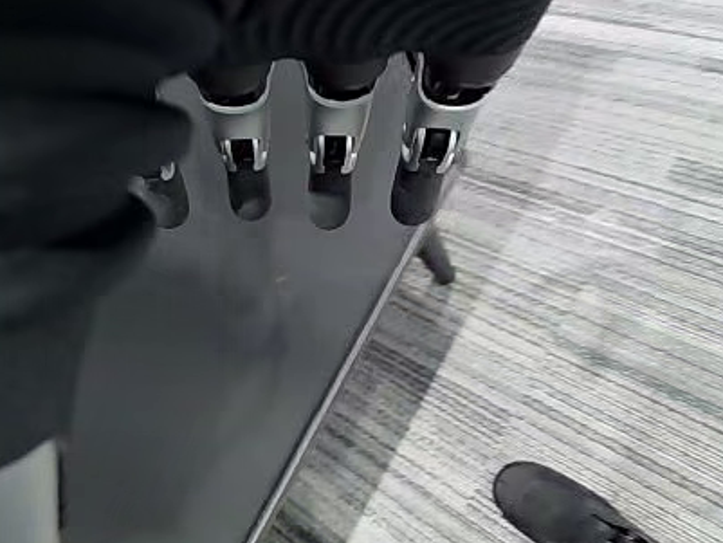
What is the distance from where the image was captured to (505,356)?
621 mm

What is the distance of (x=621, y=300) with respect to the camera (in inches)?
23.85

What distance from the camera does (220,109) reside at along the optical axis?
0.141 m

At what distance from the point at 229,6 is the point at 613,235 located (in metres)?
0.626

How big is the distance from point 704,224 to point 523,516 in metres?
0.333

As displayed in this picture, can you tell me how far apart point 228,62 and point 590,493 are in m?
0.564

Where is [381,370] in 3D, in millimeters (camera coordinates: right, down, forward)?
(22, 114, 657)

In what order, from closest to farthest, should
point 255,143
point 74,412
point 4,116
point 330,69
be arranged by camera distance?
point 4,116
point 330,69
point 255,143
point 74,412

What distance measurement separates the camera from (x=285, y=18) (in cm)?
7.9

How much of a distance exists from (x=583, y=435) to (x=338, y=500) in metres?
0.260

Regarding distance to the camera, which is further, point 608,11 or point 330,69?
point 608,11

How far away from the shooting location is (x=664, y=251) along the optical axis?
609 millimetres

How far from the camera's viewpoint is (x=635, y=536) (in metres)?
0.504

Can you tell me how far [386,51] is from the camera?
93mm

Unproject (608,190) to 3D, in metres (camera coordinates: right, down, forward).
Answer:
(0.257, -0.085, 0.647)

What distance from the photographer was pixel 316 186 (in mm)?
185

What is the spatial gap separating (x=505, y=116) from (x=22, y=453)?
717 millimetres

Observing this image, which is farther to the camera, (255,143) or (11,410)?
(255,143)

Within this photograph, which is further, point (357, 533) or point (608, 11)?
point (608, 11)

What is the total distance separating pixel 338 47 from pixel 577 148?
25.19 inches

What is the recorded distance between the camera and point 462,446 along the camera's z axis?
60.4cm

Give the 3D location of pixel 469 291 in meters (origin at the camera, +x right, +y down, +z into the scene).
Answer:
(0.119, 0.023, 0.657)

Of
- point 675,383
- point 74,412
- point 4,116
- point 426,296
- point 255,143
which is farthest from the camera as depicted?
point 426,296
